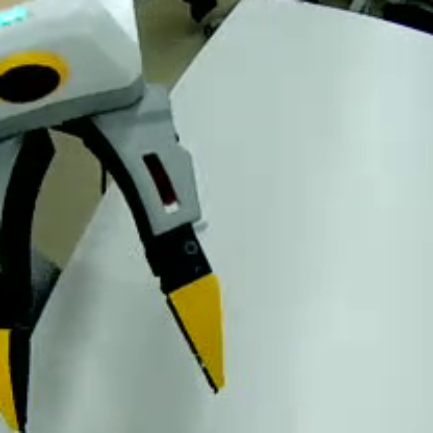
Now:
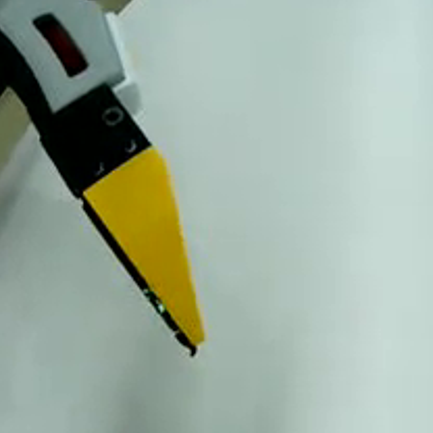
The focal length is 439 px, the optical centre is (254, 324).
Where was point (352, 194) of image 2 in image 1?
[353, 276]
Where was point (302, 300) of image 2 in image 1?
[316, 353]
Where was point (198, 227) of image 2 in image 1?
[244, 296]
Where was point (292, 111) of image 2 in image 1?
[312, 204]
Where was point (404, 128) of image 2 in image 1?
[395, 221]
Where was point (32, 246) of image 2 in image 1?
[115, 299]
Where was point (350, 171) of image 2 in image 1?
[353, 258]
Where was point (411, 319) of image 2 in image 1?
[389, 368]
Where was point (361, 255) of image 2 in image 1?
[357, 322]
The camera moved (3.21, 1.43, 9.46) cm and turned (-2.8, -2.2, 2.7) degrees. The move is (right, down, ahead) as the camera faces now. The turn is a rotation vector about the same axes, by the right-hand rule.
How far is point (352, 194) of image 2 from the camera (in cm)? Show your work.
In image 1: (353, 276)
Lens distortion: too large to triangulate
Depth ≈ 22.5 cm
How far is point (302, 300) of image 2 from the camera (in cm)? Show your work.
In image 1: (316, 353)
Lens distortion: small
With the camera's turn undone = (316, 353) rotated by (2.8, 2.2, -2.7) degrees = (334, 328)
Parallax in x = 334 - 302 = 32 px
Pixels from centre = 334 - 254 = 80 px
Depth = (focal length · move right - pixels from centre · move ahead) / parallax = (439 · 3.21 - 80 · 9.46) / 32 = (1409.19 - 756.8) / 32 = 652.39 / 32 = 20.4 cm
